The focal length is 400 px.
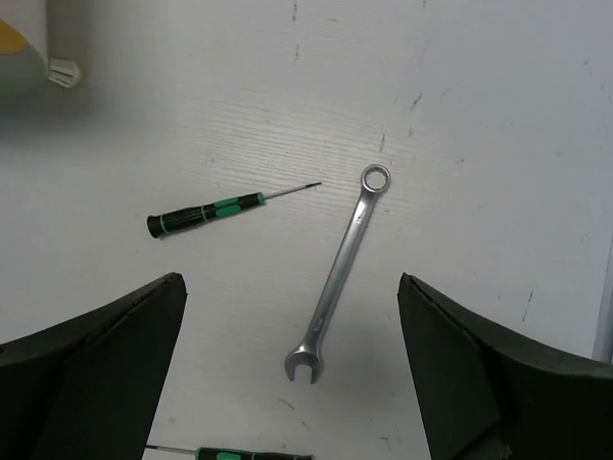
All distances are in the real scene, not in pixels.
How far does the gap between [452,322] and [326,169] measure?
0.802 ft

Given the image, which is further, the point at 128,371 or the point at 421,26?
the point at 421,26

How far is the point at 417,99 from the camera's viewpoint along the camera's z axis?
32.3 cm

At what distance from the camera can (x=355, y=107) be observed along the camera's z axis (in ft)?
1.077

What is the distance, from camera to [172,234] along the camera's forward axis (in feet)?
1.126

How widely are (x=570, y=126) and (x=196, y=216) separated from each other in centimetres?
30.6

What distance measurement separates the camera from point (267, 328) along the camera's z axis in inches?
13.13

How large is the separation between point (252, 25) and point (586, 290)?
13.58 inches

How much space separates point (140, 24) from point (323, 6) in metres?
0.159

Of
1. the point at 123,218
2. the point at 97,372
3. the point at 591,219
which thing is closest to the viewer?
the point at 97,372

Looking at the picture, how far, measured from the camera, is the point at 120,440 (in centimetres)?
9.9

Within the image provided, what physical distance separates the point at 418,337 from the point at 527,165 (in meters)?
0.250

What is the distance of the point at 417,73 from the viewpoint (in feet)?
1.061

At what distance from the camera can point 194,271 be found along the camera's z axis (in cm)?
34.1

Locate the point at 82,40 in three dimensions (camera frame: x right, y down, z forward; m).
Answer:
(-0.197, -0.167, 0.353)

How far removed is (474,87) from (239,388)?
1.029 ft

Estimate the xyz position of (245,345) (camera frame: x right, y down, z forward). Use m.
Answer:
(-0.051, 0.097, 0.335)

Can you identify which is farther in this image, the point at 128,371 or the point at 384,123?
the point at 384,123

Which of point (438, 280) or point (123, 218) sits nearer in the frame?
point (438, 280)

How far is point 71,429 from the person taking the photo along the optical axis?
0.079m

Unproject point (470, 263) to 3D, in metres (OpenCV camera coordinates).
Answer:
(0.131, 0.027, 0.317)

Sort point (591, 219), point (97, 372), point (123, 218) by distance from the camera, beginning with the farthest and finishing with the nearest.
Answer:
point (123, 218)
point (591, 219)
point (97, 372)

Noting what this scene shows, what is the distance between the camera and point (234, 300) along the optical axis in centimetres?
33.7
